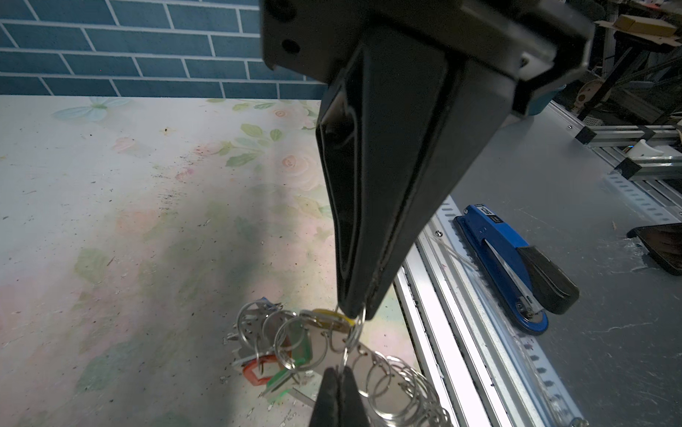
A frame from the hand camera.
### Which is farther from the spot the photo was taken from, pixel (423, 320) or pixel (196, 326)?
Pixel (423, 320).

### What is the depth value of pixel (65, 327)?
0.221 meters.

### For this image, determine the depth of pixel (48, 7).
0.439 meters.

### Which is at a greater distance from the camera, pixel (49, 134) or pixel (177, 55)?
Pixel (177, 55).

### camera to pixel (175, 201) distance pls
0.335 meters.

